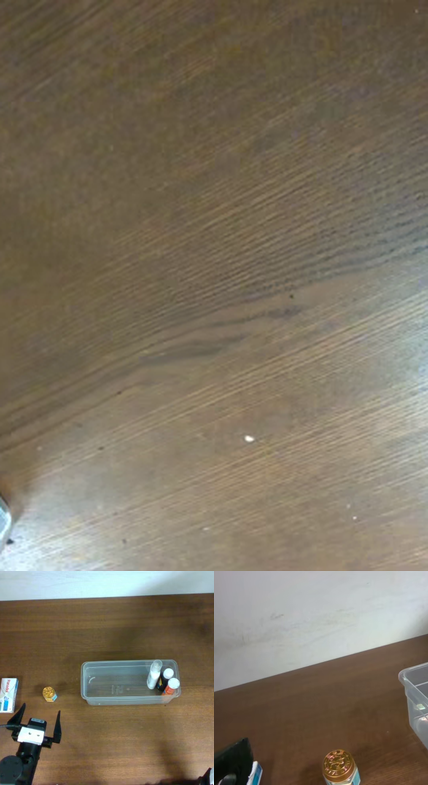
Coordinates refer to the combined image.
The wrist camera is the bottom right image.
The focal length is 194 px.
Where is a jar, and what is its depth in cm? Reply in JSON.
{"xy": [339, 768], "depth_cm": 22.0}
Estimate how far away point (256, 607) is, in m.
0.517
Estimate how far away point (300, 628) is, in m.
0.566
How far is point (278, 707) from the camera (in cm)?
44.8
